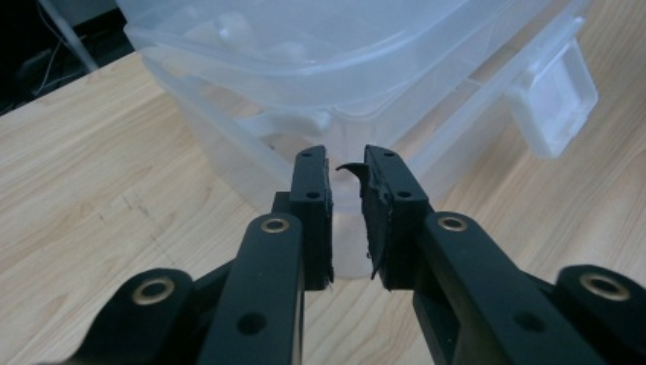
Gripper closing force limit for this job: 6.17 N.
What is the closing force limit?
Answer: 6.17 N
Looking at this photo, what's the depth of the box wall at (252, 143)? I need it in metres. Reply in plain English.
Answer: Close to 0.167 metres.
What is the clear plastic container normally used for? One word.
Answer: Storage
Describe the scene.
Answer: A black two-fingered gripper points at a translucent plastic container on a light wood-grain surface. The container's lid sits askew, and a white latch sticks out on the right. The upper left corner is dark, with some cables visible.
I'm trying to tell which is farther from the camera, pixel (19, 140) or pixel (370, 347). Reply in plain English.
Answer: Pixel (19, 140).
Quick one: depth of pixel (514, 192)? I need it in metres. Reply in plain English.
Answer: 0.241 metres from the camera.
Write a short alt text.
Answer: A black robotic gripper in front of a translucent plastic box on a wood-grain surface.
What's the straight distance from the box wall at (252, 143) over to pixel (514, 192)? I need it in metres. Reply in plain English.
Answer: Close to 0.193 metres.
